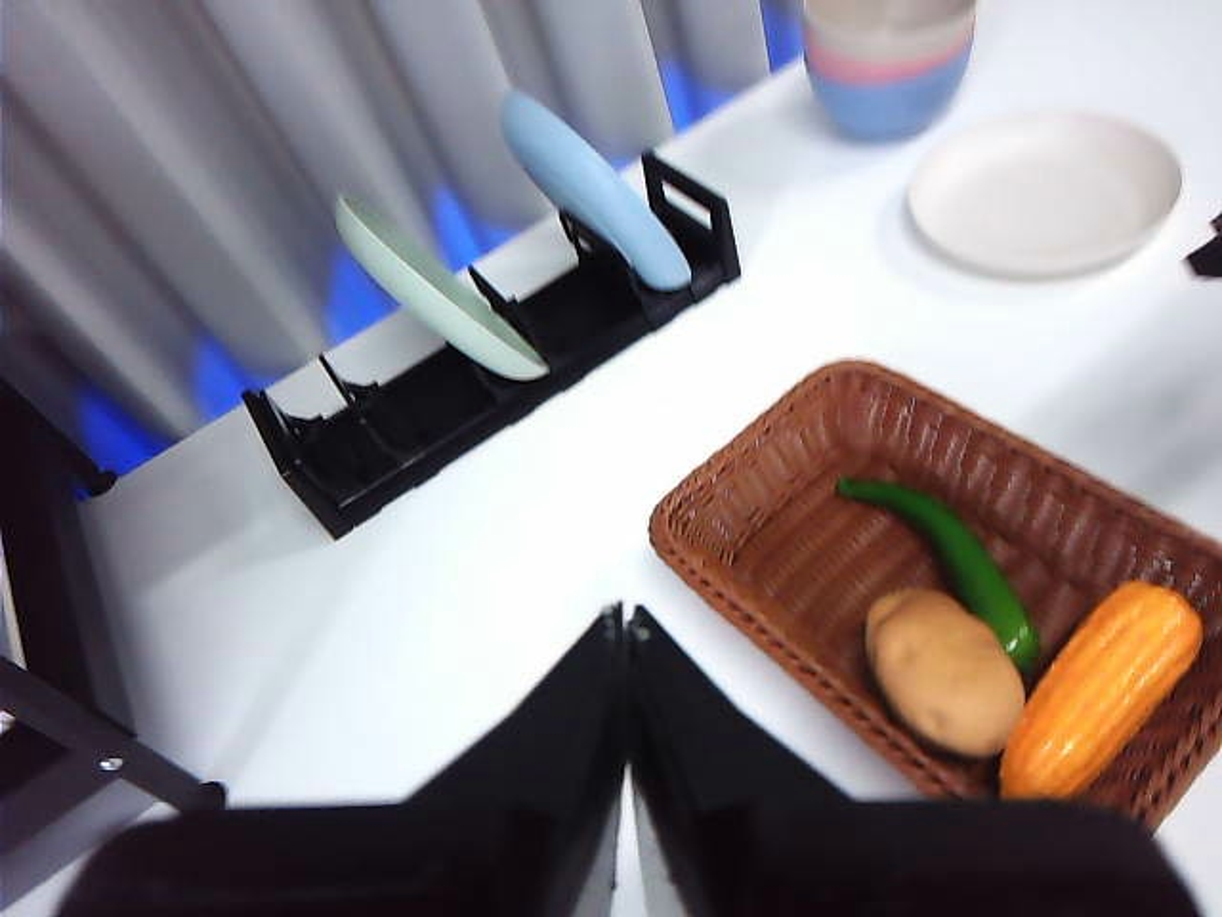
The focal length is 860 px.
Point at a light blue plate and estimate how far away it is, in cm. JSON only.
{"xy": [590, 186], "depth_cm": 60.6}
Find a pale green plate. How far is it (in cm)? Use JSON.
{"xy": [442, 293], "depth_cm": 58.7}
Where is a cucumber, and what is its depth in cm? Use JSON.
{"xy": [957, 556], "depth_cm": 50.4}
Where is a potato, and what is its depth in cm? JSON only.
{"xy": [944, 671], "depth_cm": 43.0}
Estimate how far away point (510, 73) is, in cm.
78.7
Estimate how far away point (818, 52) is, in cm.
75.8
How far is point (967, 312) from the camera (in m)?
0.667
